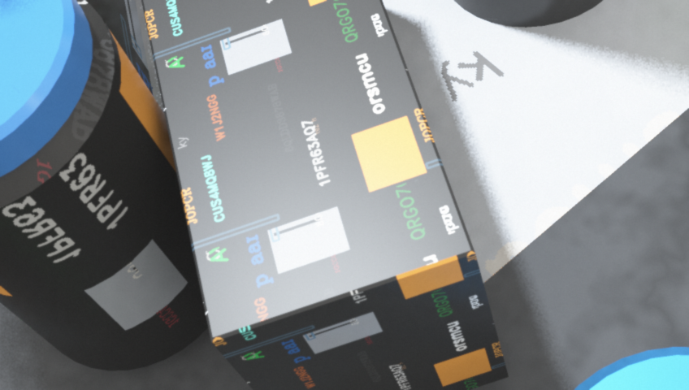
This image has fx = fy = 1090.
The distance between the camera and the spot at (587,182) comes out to 37.3 cm.
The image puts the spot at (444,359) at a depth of 32.0 cm.
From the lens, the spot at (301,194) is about 28.8 cm away.
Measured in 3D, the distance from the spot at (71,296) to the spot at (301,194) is 8.1 cm.
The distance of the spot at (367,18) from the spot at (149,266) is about 9.8 cm.
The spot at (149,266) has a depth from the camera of 32.8 cm.
